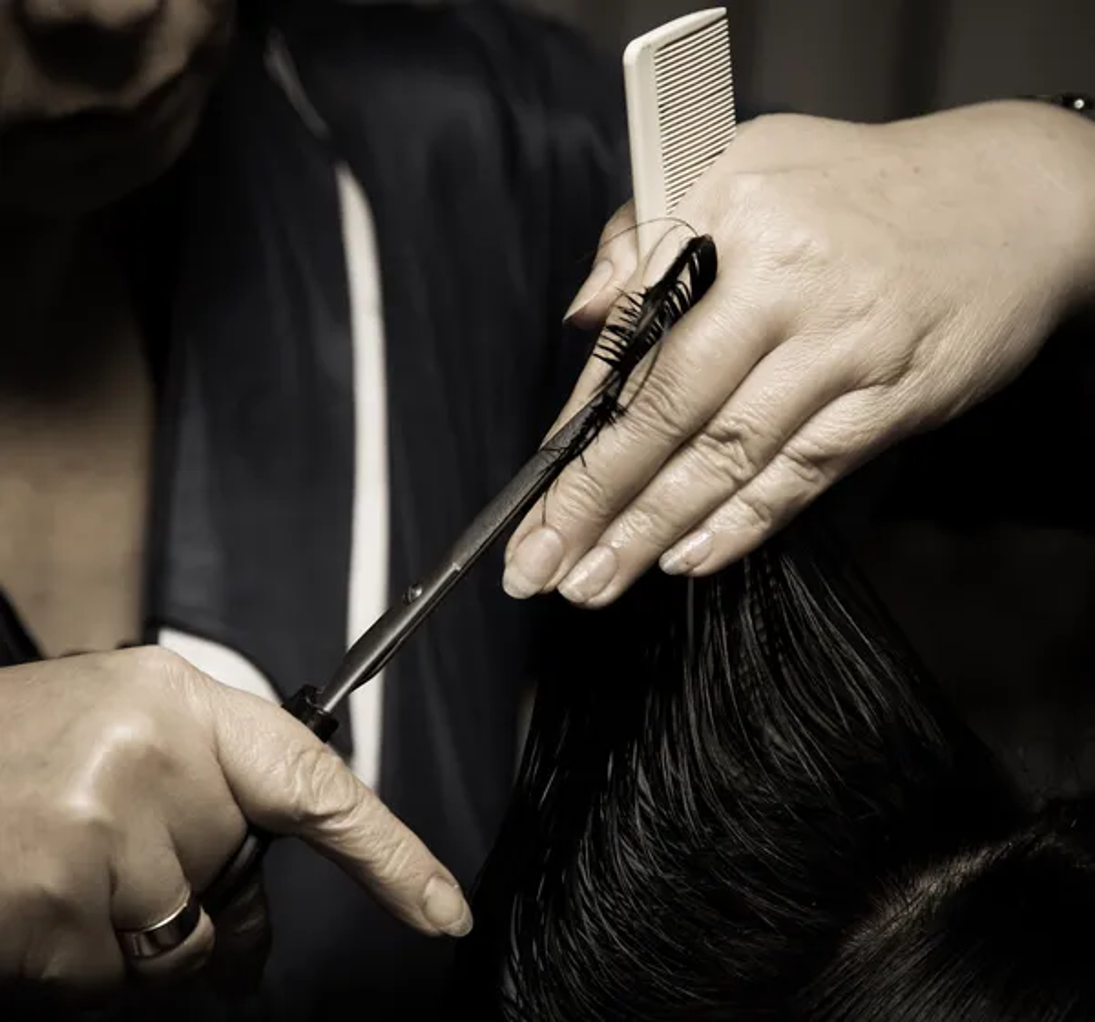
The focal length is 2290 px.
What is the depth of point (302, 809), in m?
0.469
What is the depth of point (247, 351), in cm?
56.7
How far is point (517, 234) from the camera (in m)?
0.607
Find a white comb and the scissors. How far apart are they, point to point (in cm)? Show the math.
White comb: at (677, 112), depth ≈ 48.0 cm
Scissors: at (488, 526), depth ≈ 47.2 cm
Offset in the image plane ≈ 9.5 cm
Depth offset = 48.0 - 47.2 = 0.8 cm
Straight-line distance = sqrt(offset in the image plane^2 + depth offset^2) = sqrt(9.5^2 + 0.8^2) = 9.5 cm
